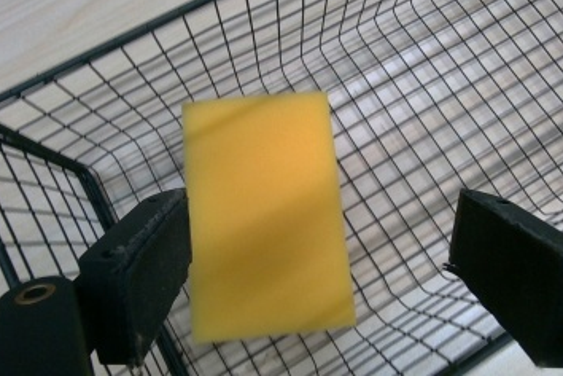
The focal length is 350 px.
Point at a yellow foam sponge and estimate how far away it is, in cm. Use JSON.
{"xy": [271, 284], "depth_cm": 14.5}
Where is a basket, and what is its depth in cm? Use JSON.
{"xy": [473, 82], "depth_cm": 20.1}
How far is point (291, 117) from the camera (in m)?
0.160
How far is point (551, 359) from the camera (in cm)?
6.6
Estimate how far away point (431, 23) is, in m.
0.209
